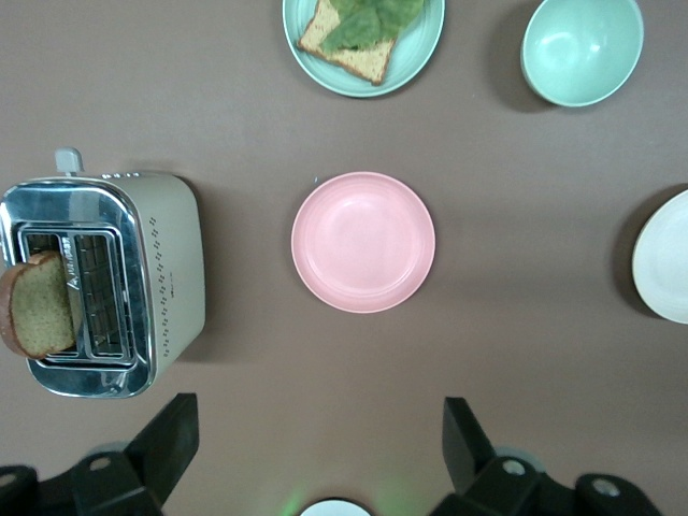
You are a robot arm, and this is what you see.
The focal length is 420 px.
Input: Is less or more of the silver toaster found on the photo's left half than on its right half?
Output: more
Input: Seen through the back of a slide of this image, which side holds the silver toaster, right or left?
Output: right
